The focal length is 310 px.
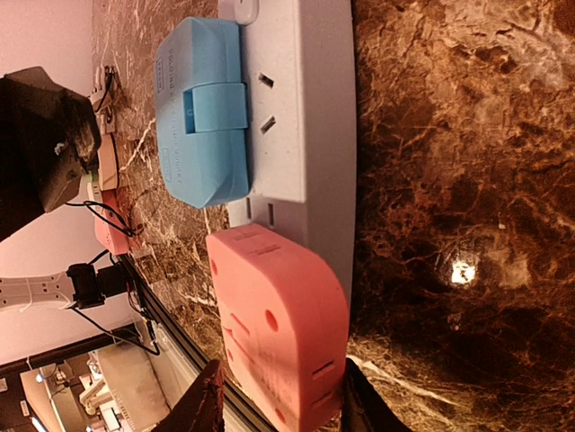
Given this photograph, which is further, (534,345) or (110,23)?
(110,23)

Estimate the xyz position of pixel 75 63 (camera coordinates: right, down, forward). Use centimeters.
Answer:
(-51.6, -38.8, 59.7)

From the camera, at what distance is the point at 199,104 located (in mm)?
88

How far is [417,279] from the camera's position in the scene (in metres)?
0.091

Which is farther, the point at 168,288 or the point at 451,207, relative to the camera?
the point at 168,288

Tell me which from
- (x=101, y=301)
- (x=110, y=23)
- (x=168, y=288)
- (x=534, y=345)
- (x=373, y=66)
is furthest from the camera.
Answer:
(x=101, y=301)

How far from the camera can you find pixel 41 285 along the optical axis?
419mm

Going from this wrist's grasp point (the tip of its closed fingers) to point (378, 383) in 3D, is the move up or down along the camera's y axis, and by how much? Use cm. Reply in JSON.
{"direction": "down", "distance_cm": 1.9}

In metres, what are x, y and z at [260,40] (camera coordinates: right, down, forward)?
(-0.006, -0.053, 0.082)

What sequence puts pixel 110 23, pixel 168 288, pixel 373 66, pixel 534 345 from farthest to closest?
pixel 110 23 > pixel 168 288 > pixel 373 66 > pixel 534 345

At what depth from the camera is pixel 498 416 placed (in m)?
0.070

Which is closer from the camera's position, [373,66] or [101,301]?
[373,66]

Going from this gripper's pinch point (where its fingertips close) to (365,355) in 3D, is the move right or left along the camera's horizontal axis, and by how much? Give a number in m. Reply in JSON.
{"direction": "right", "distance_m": 0.035}

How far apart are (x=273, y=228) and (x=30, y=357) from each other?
945mm

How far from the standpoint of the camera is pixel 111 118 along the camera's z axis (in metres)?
0.434

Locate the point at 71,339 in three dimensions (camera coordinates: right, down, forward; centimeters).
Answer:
(-58.9, 34.8, 68.8)

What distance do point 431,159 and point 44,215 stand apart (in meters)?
0.850

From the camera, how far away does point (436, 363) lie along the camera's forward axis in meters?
0.089

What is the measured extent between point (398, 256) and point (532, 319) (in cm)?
4.8

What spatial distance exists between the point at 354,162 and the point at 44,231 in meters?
0.831

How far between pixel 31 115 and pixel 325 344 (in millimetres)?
126

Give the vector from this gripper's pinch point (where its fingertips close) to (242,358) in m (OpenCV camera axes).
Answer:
(-0.013, -0.002, 0.006)

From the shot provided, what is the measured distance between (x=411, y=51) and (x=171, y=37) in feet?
0.265

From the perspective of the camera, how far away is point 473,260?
0.244 ft

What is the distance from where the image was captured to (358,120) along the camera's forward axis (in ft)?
0.314

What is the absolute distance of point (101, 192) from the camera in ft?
1.632

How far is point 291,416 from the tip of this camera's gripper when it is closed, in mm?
18
